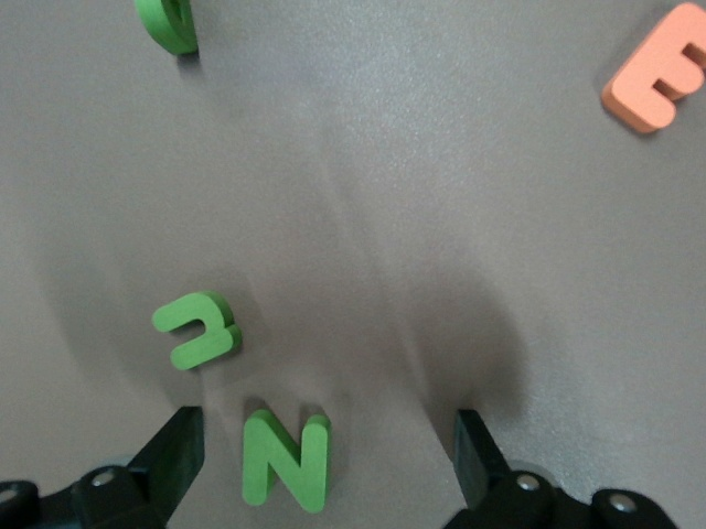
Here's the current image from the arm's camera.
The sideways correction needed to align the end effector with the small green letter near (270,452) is 0.8 in left.
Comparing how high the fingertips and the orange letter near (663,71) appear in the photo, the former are lower.
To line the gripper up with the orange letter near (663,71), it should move 3.9 in right and 4.8 in up.
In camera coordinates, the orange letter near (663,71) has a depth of 4.8 in.
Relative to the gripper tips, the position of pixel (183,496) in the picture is lower.
